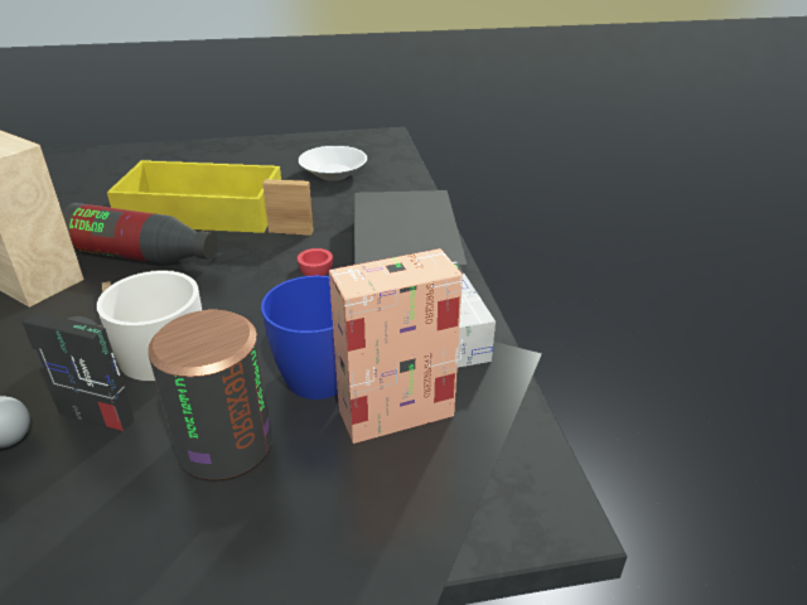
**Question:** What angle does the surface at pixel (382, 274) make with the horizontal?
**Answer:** 0 deg

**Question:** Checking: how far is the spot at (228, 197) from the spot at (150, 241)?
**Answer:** 0.117 m

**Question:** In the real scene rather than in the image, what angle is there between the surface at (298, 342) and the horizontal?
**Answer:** 88 deg

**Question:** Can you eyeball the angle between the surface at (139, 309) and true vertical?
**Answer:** 2 deg

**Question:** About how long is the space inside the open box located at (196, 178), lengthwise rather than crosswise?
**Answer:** 0.181 m

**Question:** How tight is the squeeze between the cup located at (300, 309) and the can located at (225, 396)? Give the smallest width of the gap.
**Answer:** 0.027 m

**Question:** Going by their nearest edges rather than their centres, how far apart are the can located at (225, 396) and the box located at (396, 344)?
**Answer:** 0.058 m

